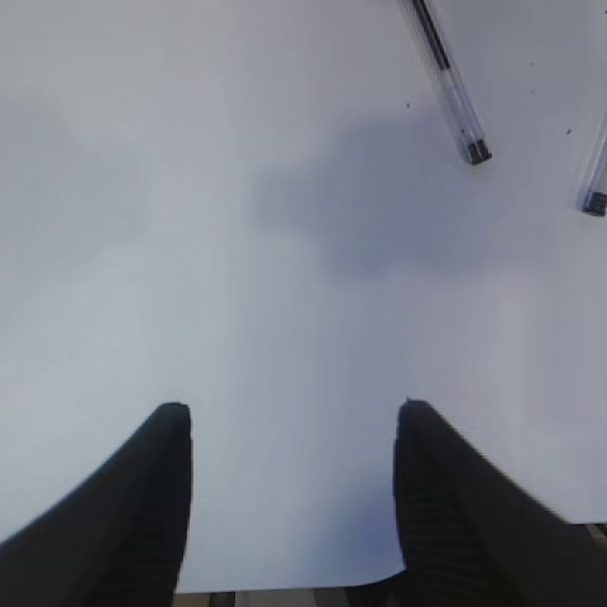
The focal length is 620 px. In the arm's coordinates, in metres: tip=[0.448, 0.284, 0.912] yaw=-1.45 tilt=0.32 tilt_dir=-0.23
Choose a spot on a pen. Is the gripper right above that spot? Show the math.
Pen: at (600, 183)
Where the gripper would land: (252, 338)
Error right in the picture ≈ 0.147 m
Error up in the picture ≈ 0.065 m
Picture right, in the arm's axes = (cos(yaw), sin(yaw)) = (cos(-1.45), sin(-1.45)) = (0.121, -0.993)
Picture up, in the arm's axes = (-sin(yaw), cos(yaw)) = (0.993, 0.121)
Move = error right × picture right + error up × picture up = 0.147 × (0.121, -0.993) + 0.065 × (0.993, 0.121) = (0.082, -0.138) m
Goal = tip + move = (0.448, 0.284) + (0.082, -0.138) = (0.530, 0.146) m
Length of the move = √(0.082² + (-0.138)²) = 0.161 m
Lined up (within 0.02 m)? 0.161 ≥ 0.02, so no
